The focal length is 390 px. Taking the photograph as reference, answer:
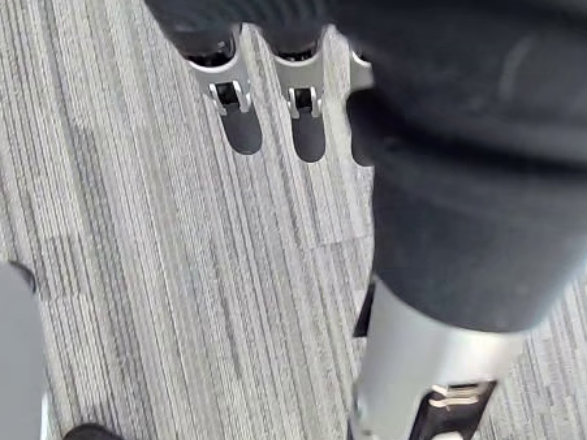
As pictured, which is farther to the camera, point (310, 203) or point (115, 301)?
point (310, 203)

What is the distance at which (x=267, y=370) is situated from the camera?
60.7 cm

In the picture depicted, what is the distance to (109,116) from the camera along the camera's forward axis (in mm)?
583

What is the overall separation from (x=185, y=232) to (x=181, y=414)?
0.248 m

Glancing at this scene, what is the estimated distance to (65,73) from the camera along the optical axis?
572 millimetres

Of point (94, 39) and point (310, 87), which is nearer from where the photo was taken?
point (310, 87)

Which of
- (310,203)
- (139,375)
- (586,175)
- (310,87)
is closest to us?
(586,175)

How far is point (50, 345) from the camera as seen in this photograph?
0.521 metres

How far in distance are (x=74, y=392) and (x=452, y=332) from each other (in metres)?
0.578

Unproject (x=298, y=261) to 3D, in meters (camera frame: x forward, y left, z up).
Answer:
(0.652, -0.010, -0.068)

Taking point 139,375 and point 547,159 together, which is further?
point 139,375

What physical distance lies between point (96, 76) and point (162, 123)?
3.76 inches

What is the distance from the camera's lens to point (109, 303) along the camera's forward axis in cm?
54.9

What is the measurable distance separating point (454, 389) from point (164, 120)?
60.8cm

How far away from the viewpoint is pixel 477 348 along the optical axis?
0.191 ft

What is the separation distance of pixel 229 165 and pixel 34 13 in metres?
0.302

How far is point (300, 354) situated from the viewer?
24.82 inches

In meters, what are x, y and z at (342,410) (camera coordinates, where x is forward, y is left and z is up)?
(0.644, -0.083, -0.317)

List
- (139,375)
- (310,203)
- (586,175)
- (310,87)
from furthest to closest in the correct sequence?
1. (310,203)
2. (139,375)
3. (310,87)
4. (586,175)

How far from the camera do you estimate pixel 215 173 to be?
0.623m

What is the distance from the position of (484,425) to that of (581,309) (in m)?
0.437

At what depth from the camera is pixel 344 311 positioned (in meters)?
0.670

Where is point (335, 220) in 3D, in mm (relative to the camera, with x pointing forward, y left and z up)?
(690, -75, -1)
